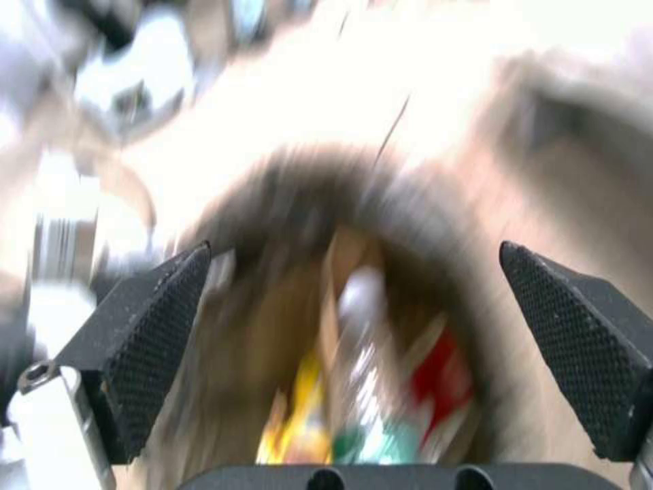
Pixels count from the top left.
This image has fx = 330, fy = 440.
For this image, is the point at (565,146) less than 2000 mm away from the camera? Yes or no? yes
